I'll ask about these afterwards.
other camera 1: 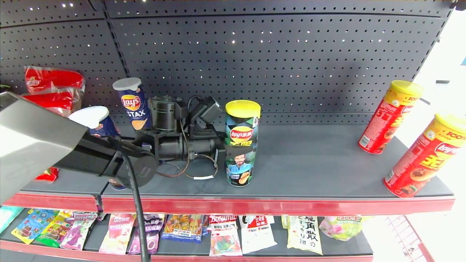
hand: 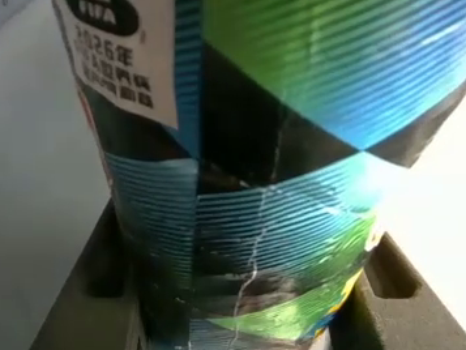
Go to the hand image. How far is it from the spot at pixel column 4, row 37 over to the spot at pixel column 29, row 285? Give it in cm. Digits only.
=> 21.7
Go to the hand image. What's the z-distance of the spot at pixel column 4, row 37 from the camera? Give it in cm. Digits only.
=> 32.6
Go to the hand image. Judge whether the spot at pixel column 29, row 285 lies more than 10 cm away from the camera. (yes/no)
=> yes
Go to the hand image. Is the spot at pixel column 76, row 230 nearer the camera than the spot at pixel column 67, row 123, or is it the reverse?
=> spot at pixel column 76, row 230
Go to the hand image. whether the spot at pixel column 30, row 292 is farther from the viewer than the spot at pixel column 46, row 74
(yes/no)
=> no
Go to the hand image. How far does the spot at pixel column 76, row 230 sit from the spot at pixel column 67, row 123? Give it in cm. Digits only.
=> 8.4
